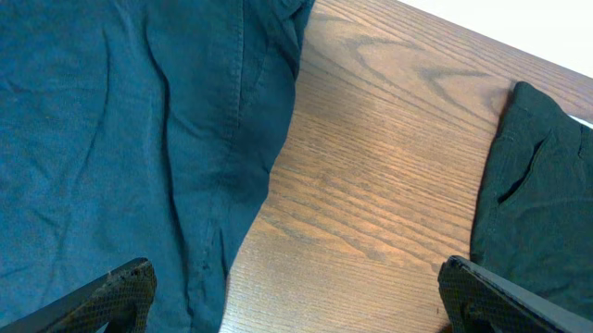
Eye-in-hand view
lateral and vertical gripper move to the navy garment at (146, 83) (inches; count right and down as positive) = (-5.0, -1.0)
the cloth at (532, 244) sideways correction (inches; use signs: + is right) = 11.6
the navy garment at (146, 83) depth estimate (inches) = 9.8
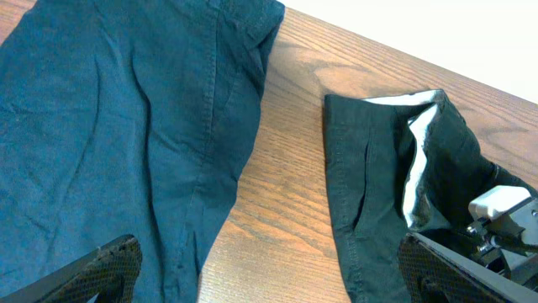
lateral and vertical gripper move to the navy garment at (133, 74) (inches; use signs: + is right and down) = (-5.3, -0.9)
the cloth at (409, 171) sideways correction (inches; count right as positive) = 7.6
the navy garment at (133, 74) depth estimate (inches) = 10.5
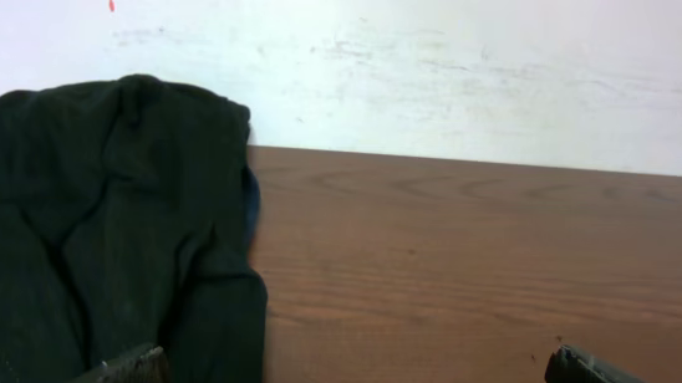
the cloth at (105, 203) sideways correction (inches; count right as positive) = -7.7
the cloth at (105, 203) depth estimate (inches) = 12.1
